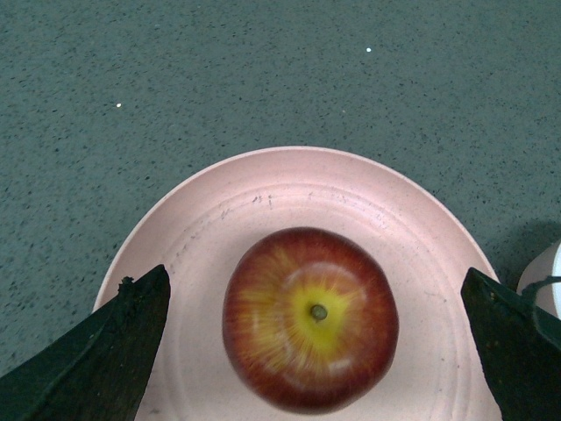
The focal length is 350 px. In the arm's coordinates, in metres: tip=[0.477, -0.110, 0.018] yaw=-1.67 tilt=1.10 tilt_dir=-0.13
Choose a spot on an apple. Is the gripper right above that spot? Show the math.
Apple: pixel (311, 320)
Going straight down, the gripper lands at: (298, 316)
Gap right in the picture ≈ 0.005 m
Gap up in the picture ≈ 0.000 m
Picture right, in the arm's axes = (cos(yaw), sin(yaw)) = (cos(-1.67), sin(-1.67)) = (-0.099, -0.995)
Picture up, in the arm's axes = (-sin(yaw), cos(yaw)) = (0.995, -0.099)
Move = gap right × picture right + gap up × picture up = 0.005 × (-0.099, -0.995) + 0.000 × (0.995, -0.099) = (0.000, -0.005) m
Target = tip + move = (0.477, -0.110) + (0.000, -0.005) = (0.477, -0.115) m
Length of the move = √(0.000² + (-0.005)²) = 0.005 m
Lined up (within 0.02 m)? 0.005 < 0.02, so yes
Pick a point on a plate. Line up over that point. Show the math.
Plate: pixel (264, 202)
Going straight down, the gripper lands at: (298, 316)
Gap right in the picture ≈ -0.014 m
Gap up in the picture ≈ 0.088 m
Picture right, in the arm's axes = (cos(yaw), sin(yaw)) = (cos(-1.67), sin(-1.67)) = (-0.099, -0.995)
Picture up, in the arm's axes = (-sin(yaw), cos(yaw)) = (0.995, -0.099)
Move = gap right × picture right + gap up × picture up = -0.014 × (-0.099, -0.995) + 0.088 × (0.995, -0.099) = (0.089, 0.005) m
Target = tip + move = (0.477, -0.110) + (0.089, 0.005) = (0.566, -0.105) m
Length of the move = √(0.089² + 0.005²) = 0.089 m
Lined up already (within 0.02 m)? 0.089 ≥ 0.02, so no
